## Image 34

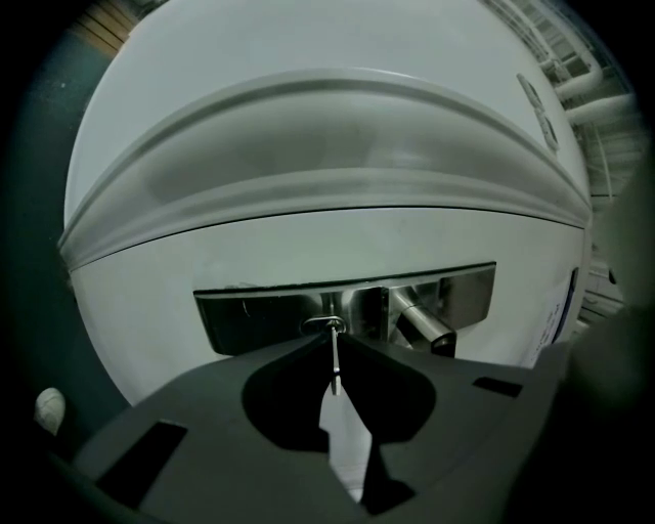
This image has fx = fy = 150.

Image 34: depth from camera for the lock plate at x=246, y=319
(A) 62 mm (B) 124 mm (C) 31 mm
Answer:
(B) 124 mm
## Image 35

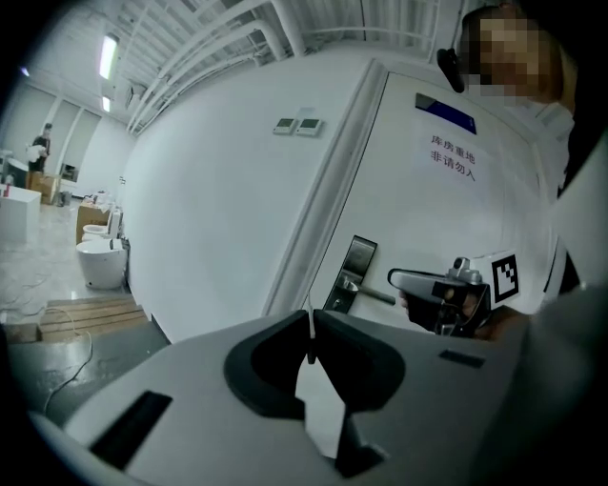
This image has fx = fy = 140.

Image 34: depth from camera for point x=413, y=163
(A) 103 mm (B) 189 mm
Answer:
(A) 103 mm
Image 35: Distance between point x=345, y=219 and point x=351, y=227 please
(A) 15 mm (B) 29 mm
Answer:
(B) 29 mm
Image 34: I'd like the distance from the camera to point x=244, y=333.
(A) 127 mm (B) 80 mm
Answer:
(A) 127 mm
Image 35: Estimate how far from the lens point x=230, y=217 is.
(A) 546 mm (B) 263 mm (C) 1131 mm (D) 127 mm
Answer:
(A) 546 mm
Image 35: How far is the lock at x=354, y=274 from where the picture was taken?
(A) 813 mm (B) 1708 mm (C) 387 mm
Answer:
(C) 387 mm
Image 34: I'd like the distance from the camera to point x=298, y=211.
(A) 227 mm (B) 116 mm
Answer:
(B) 116 mm
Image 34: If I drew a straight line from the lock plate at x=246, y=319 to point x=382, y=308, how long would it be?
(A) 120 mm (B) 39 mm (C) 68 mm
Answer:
(A) 120 mm
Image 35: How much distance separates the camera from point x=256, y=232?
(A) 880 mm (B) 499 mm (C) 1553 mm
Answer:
(B) 499 mm
